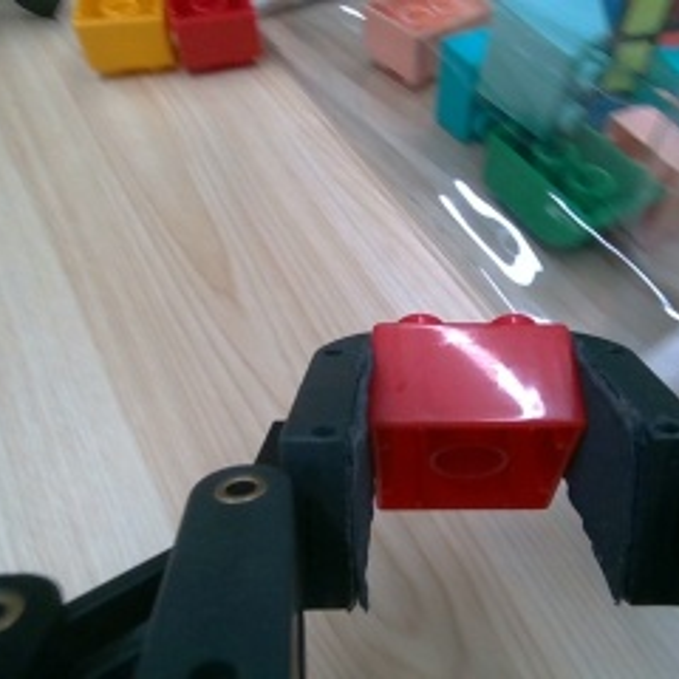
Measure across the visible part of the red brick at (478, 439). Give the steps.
True size: about 2.8 cm
Opposite edges: (478, 323), (478, 507)
Apparent size = 507 - 323 = 184 px
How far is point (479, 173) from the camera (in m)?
0.218
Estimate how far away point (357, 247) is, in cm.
19.5
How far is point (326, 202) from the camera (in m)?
0.206
